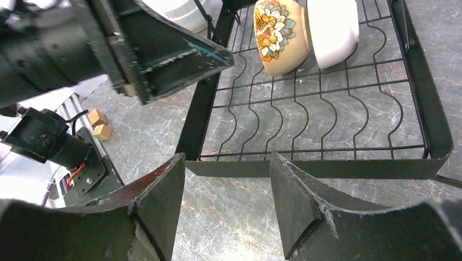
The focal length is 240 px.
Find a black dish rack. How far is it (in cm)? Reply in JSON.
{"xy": [350, 117], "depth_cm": 31.4}
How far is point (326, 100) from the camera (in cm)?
33.7
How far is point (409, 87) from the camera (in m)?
0.300
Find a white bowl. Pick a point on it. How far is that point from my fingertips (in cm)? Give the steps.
Where the fingertips would meet: pixel (227, 157), depth: about 15.0 cm
White bowl: pixel (332, 13), depth: about 28.2 cm
Ahead = object depth - fingertip depth = 28.2 - 15.0 = 13.2 cm
Right of the fingertips: about 12.6 cm
Down from the fingertips: about -15.9 cm
Total distance = sqrt(ahead^2 + right^2 + down^2) = sqrt(13.2^2 + 12.6^2 + (-15.9)^2) = 24.2 cm
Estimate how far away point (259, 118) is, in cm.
37.6
